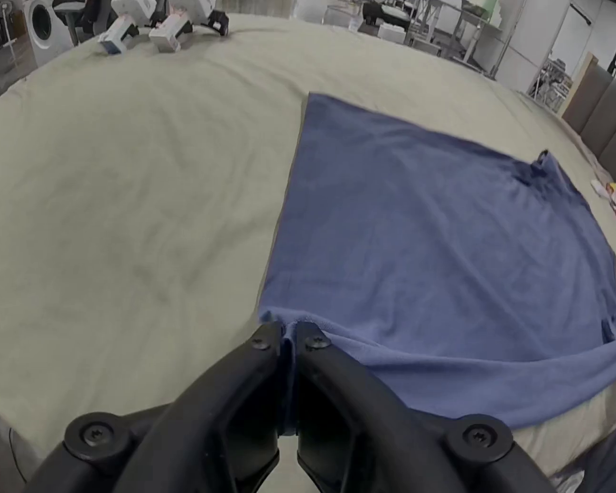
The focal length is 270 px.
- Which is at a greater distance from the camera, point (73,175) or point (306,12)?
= point (306,12)
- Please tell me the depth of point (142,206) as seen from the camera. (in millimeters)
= 227
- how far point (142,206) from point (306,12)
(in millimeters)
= 4275
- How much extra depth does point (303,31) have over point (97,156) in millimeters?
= 394
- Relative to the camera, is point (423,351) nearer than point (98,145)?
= yes
